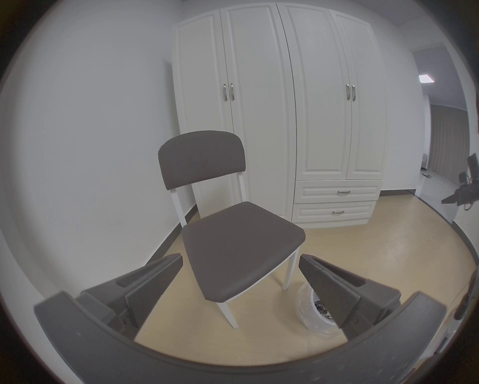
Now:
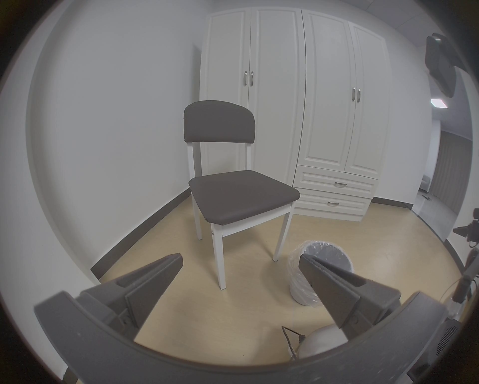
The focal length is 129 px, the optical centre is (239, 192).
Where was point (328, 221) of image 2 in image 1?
[335, 231]
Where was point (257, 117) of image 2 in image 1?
[245, 137]
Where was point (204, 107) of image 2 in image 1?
[182, 143]
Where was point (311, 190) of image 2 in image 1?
[314, 204]
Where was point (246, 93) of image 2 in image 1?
[228, 109]
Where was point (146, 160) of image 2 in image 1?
[133, 203]
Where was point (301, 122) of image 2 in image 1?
[295, 134]
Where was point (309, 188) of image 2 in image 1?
[311, 202]
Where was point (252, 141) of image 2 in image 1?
[243, 169]
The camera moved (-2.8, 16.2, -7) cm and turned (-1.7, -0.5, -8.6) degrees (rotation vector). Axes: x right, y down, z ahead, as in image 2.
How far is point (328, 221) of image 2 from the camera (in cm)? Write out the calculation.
Same point in image 1: (335, 231)
Lens distortion: too large to triangulate
Depth ~ 100.2 cm
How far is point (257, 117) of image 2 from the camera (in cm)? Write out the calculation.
Same point in image 1: (245, 137)
Lens distortion: too large to triangulate
Depth ~ 85.2 cm
